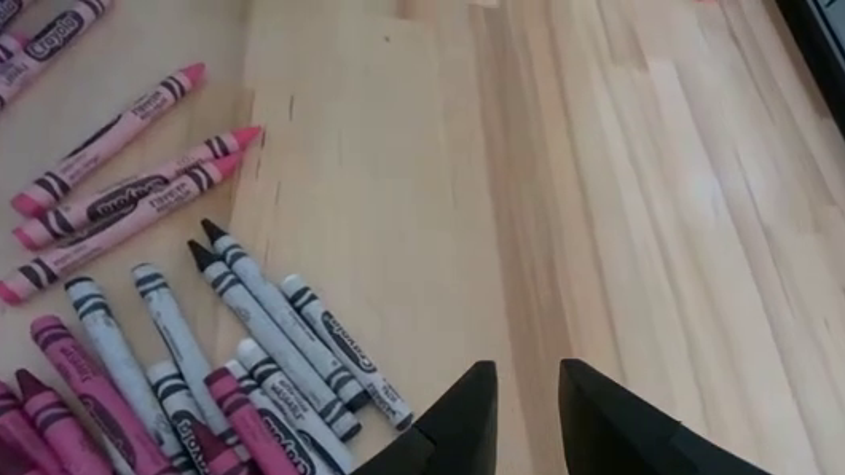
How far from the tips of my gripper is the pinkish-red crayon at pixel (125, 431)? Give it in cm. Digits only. 12.6
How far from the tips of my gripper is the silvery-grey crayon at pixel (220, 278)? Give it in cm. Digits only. 13.0
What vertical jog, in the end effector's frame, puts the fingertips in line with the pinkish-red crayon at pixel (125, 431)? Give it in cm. down: 3.6
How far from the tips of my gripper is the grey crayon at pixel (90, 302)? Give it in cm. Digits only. 15.1
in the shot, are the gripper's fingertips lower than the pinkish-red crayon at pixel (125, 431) no
